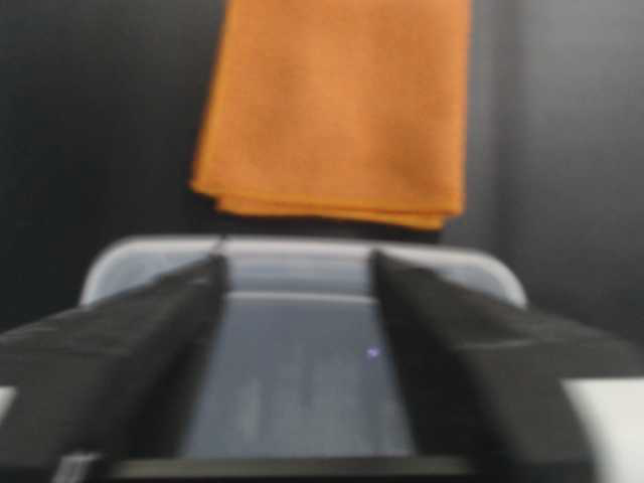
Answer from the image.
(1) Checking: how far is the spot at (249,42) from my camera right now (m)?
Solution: 0.385
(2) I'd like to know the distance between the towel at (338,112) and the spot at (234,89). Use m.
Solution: 0.063
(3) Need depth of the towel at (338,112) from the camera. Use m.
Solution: 0.371
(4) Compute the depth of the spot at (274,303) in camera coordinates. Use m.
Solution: 0.369
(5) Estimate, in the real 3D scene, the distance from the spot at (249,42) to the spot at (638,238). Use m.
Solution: 0.258
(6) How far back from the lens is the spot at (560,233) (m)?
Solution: 0.373
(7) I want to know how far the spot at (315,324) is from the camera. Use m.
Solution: 0.366
